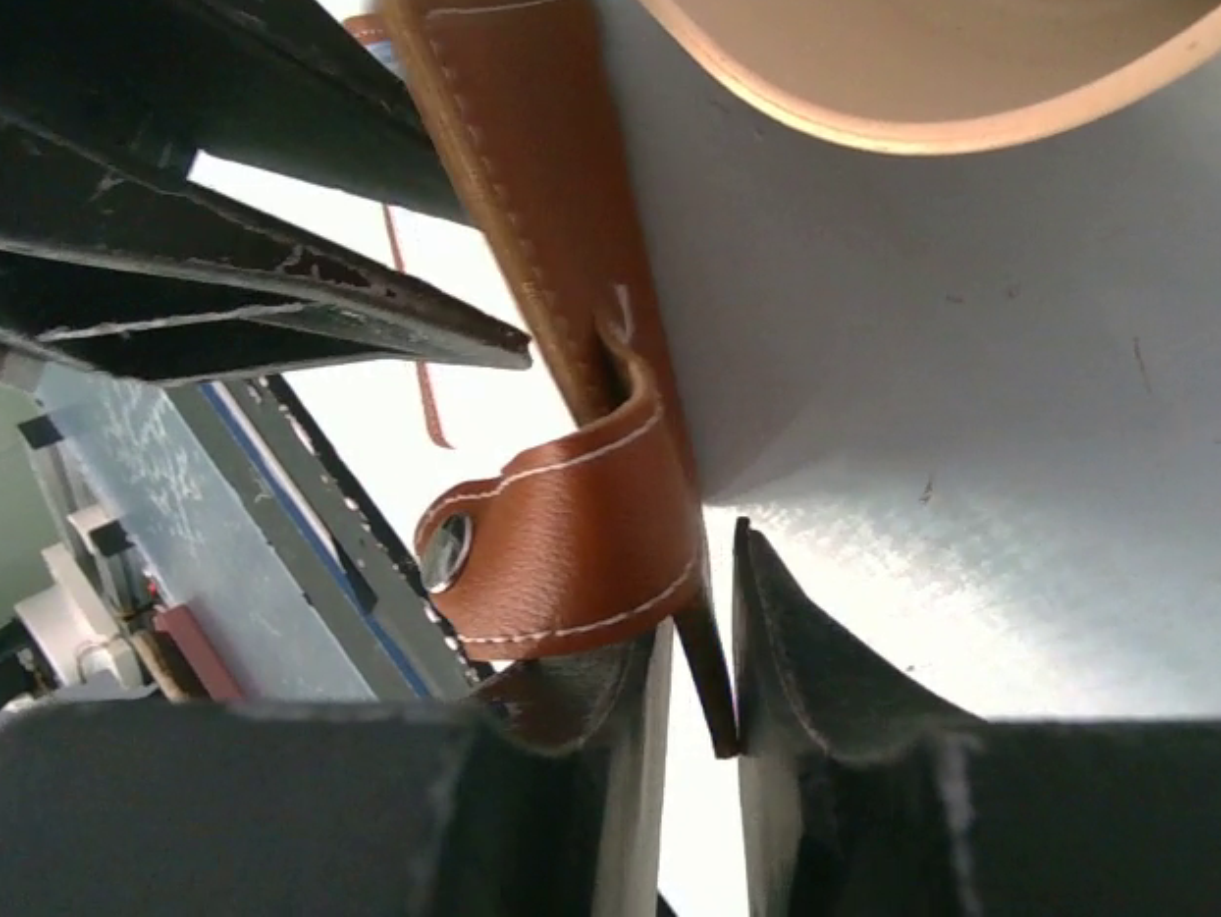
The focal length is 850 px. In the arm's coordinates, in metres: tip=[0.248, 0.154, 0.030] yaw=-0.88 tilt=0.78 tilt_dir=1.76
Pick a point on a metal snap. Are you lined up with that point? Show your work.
Metal snap: at (452, 539)
Going straight down, the gripper lands at: (780, 487)
Offset right in the image ≈ 0.000 m
Offset up in the image ≈ 0.028 m (measured parallel to the ground, though from here the point appears below the landing spot)
Image right, in the arm's axes = (cos(yaw), sin(yaw)) = (cos(-0.88), sin(-0.88)) = (0.637, -0.771)
Image up, in the arm's axes = (-sin(yaw), cos(yaw)) = (0.771, 0.637)
Move = offset right · image right + offset up · image up = 0.000 · (0.637, -0.771) + 0.028 · (0.771, 0.637) = (0.022, 0.018) m
Target = tip + move = (0.248, 0.154) + (0.022, 0.018) = (0.270, 0.172) m
Length of the move = √(0.022² + 0.018²) = 0.028 m
Lined up (within 0.02 m)? 0.028 ≥ 0.02, so no
